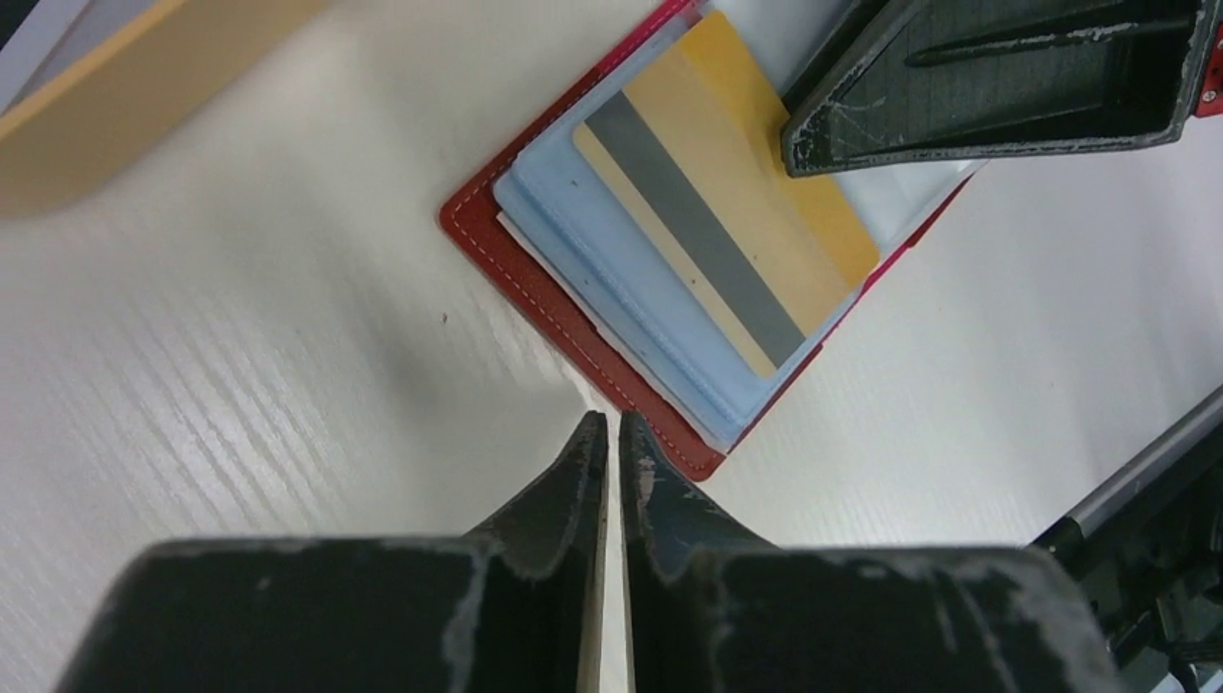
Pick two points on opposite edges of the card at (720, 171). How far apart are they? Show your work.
Physical size ≈ 8.4 cm
Edges: (642, 71), (833, 314)
Apparent size = sqrt((833 - 642)^2 + (314 - 71)^2) = 309 px
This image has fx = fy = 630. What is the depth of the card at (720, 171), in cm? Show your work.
Depth = focal length * physical size / apparent size = 630 * 8.4 / 309 = 17.1 cm
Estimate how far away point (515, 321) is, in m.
0.161
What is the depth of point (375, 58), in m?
0.145
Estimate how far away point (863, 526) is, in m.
0.206
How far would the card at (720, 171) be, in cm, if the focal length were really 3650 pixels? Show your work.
Depth = focal length * physical size / apparent size = 3650 * 8.4 / 309 = 99.2 cm
